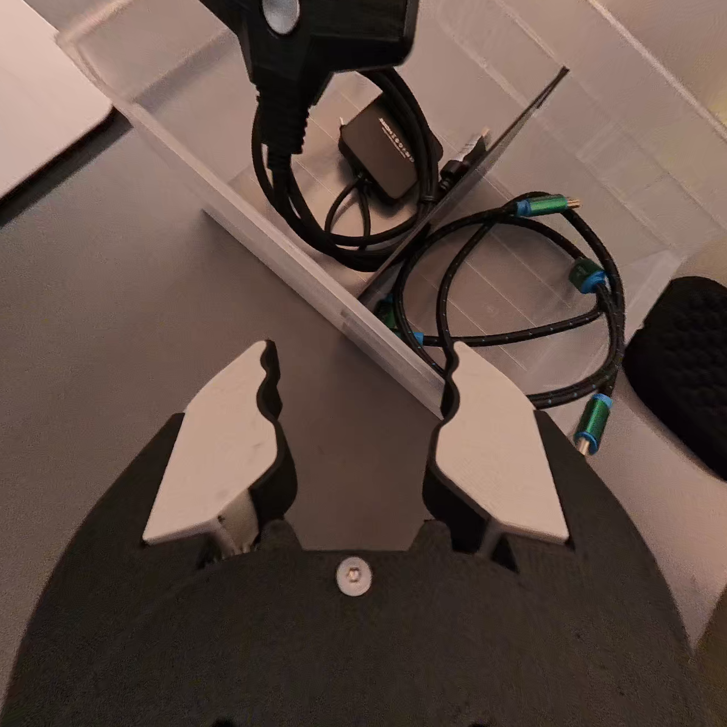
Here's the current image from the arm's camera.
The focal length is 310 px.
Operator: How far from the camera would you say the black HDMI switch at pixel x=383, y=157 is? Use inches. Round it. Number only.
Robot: 9
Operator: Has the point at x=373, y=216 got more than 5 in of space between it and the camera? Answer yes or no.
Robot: Yes.
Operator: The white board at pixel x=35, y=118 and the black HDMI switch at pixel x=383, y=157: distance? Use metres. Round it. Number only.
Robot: 0.23
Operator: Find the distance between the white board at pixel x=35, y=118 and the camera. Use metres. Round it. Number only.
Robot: 0.20
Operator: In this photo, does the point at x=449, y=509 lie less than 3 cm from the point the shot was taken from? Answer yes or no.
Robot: No.
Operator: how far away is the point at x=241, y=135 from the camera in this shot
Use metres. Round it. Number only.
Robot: 0.23
